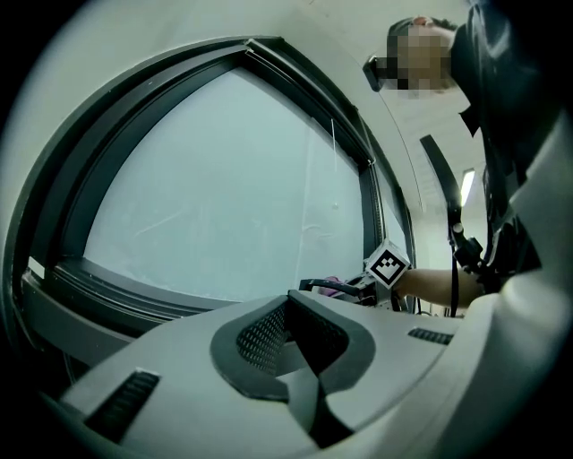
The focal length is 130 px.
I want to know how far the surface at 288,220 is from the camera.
roughly 0.326 meters
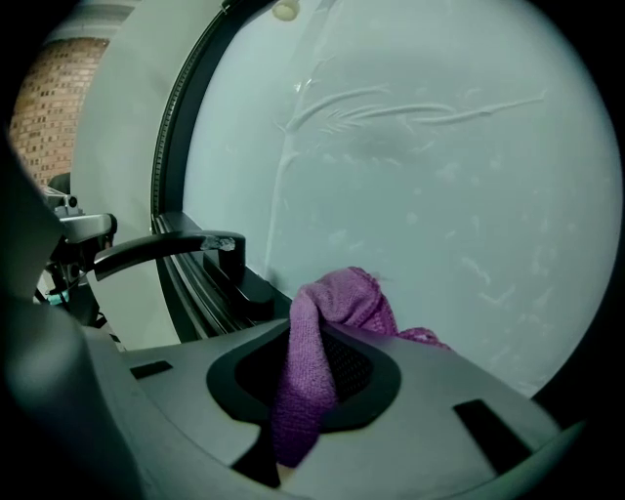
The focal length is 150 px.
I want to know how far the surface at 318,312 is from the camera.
roughly 0.103 meters
